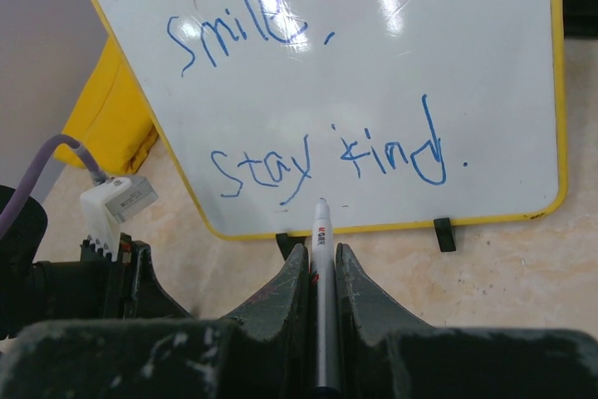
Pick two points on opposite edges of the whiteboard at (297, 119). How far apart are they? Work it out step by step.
True size ≈ 34.9 cm
Endpoints: (154, 119), (563, 119)
Size in the image = 563 − 154 = 409 px
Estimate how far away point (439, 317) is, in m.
0.300
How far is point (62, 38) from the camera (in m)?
0.703
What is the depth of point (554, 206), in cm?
26.4
